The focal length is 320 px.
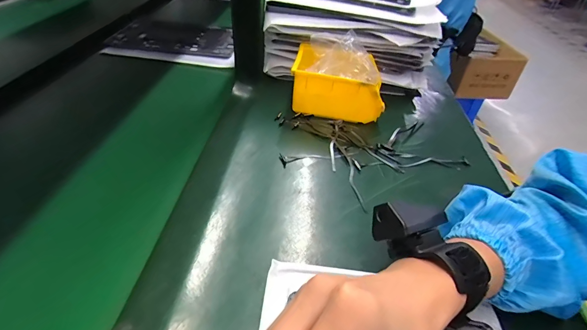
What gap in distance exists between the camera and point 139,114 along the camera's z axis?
0.50 m

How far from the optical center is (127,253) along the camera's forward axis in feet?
1.09

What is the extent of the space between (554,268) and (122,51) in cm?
71.0

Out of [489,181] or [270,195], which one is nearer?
[270,195]

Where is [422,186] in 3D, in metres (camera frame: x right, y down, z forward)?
(0.160, 0.027, 0.400)

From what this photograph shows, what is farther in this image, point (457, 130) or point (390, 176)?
point (457, 130)

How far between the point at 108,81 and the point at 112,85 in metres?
0.01

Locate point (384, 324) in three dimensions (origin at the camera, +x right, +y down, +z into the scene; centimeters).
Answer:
(4.8, 8.4, 17.0)

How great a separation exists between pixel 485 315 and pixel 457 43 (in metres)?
1.21

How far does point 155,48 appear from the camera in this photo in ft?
2.08

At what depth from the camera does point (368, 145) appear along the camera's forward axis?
448 millimetres

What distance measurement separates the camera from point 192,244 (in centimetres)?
30.1

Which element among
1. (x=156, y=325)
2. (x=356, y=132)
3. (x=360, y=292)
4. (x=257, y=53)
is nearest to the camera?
(x=360, y=292)

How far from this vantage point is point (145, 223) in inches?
13.92

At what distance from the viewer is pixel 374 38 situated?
0.51 meters

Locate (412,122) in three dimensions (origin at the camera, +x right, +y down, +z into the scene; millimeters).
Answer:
(187, -67, 507)

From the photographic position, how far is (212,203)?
1.105 ft

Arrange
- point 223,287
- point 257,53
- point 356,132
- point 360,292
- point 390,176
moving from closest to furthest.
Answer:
point 360,292
point 223,287
point 390,176
point 356,132
point 257,53

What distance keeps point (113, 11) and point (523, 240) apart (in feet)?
4.32

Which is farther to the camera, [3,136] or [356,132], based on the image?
[3,136]

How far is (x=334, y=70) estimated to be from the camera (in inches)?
18.95

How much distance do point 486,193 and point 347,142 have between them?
0.20m

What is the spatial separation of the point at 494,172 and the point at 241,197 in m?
0.33
